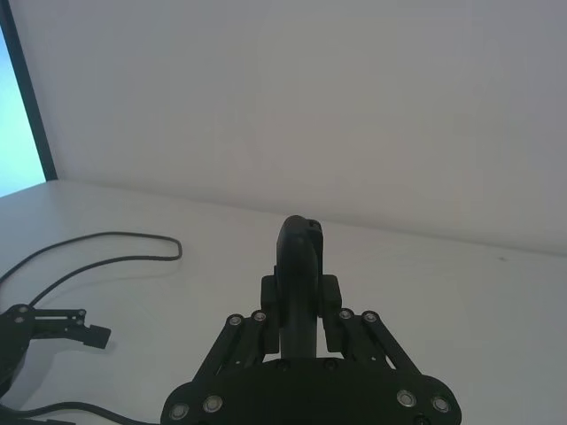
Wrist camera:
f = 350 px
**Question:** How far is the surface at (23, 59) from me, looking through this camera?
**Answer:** approximately 69.7 centimeters

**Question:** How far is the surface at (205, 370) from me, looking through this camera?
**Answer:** approximately 12.1 centimeters

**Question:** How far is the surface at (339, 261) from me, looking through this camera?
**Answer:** approximately 50.0 centimeters

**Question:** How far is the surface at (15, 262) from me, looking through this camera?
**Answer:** approximately 47.4 centimeters

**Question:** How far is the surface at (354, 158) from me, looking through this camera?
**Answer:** approximately 58.7 centimeters

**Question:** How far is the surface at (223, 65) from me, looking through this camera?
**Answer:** approximately 58.5 centimeters

